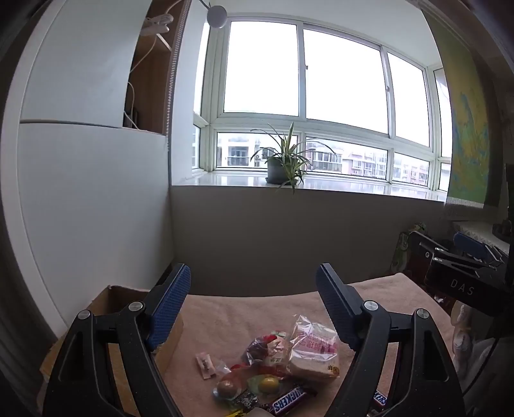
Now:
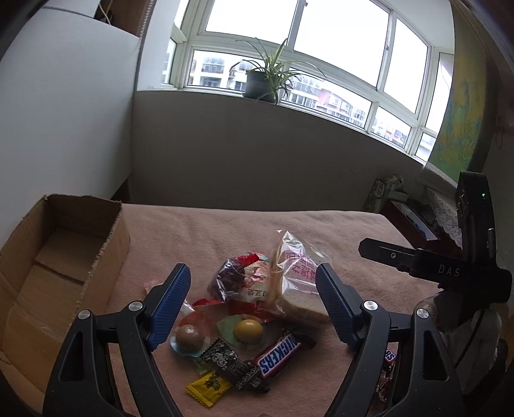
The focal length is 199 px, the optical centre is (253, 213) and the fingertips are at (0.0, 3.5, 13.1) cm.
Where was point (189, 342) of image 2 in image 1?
[226, 391]
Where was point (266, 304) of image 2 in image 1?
[283, 367]
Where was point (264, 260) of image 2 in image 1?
[284, 337]
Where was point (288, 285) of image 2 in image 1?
[295, 355]
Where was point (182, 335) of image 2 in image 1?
[221, 387]
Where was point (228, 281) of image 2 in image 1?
[255, 353]
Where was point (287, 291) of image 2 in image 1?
[294, 359]
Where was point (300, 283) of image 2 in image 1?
[304, 353]
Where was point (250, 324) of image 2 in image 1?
[270, 380]
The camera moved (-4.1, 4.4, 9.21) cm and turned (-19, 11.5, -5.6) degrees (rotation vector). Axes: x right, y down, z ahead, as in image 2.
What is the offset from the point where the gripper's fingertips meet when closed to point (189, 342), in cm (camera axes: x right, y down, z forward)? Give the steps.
Same point in image 1: (226, 391)
Lens distortion: too large to triangulate
Depth ≈ 14.3 cm
Right of the camera ≈ -5.6 cm
Down from the camera ≈ 11.4 cm
Offset = (right, down, depth) - fingertips = (-5.6, 11.4, 14.3) - (0.0, 3.5, 13.1) = (-5.6, 7.9, 1.2) cm
Would the fingertips close on that exact spot? no
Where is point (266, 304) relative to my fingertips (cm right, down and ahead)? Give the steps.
Same point in image 1: (283, 367)
Lens distortion: too large to triangulate
Depth ≈ 19.9 cm
Right of the camera ≈ 1.5 cm
Down from the camera ≈ 9.8 cm
Offset = (right, down, depth) - fingertips = (1.5, 9.8, 19.9) - (0.0, 3.5, 13.1) = (1.5, 6.3, 6.8) cm
Would the fingertips close on that exact spot? no
